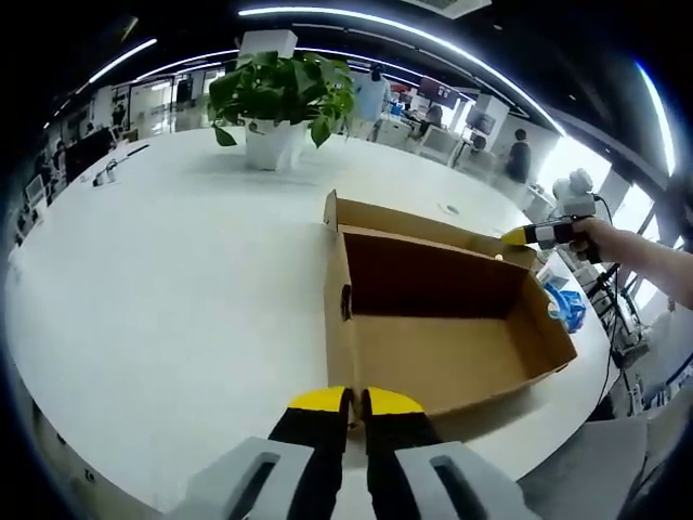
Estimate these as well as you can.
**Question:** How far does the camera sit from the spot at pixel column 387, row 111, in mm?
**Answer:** Roughly 4148 millimeters from the viewpoint.

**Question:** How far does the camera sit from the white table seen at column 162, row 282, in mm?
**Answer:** Roughly 206 millimeters from the viewpoint.

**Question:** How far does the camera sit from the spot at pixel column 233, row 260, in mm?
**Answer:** Roughly 259 millimeters from the viewpoint.

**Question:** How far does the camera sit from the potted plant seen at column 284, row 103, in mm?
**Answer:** Roughly 309 millimeters from the viewpoint.

